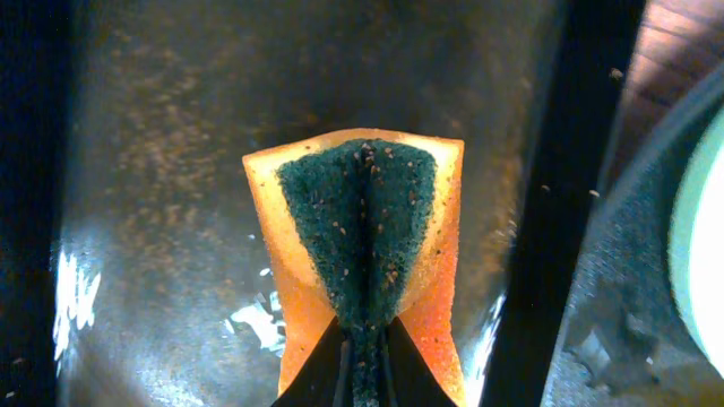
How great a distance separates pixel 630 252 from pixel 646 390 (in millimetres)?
72

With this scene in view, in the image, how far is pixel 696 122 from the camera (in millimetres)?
150

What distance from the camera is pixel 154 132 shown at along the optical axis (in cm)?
13.4

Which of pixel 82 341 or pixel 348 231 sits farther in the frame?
pixel 82 341

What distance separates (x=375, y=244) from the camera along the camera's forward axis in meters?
0.082

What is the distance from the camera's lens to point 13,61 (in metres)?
0.109

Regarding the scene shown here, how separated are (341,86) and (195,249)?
8.4cm

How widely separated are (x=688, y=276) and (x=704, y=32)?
101 millimetres

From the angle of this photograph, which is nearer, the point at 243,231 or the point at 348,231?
the point at 348,231

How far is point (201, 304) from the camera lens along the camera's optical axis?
14.7 centimetres

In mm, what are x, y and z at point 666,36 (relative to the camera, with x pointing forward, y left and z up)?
(150, -124, 69)

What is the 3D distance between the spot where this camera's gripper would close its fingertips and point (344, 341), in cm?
2.0

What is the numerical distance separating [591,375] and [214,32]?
0.217 meters

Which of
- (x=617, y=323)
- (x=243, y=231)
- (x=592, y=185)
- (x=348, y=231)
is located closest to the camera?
(x=348, y=231)

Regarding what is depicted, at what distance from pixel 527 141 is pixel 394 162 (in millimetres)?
85

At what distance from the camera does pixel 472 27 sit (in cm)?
13.8

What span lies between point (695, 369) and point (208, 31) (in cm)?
26.1

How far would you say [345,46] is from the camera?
0.445 feet

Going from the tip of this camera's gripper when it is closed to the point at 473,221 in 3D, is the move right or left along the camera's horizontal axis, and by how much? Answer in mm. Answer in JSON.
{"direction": "right", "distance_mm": 45}

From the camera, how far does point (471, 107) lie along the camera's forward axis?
0.143 m

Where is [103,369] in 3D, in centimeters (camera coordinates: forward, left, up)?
(14.7, 10.6, -6.7)

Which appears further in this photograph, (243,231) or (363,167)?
(243,231)

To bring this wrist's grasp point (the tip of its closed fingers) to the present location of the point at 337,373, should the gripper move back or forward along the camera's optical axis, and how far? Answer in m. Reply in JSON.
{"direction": "back", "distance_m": 0.031}

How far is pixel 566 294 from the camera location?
12.2cm

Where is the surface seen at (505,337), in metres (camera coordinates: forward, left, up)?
(0.152, -0.058, -0.055)

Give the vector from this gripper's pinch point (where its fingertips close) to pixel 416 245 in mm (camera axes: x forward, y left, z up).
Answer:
(-8, -13, 24)

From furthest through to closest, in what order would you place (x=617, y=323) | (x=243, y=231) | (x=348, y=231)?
(x=617, y=323)
(x=243, y=231)
(x=348, y=231)
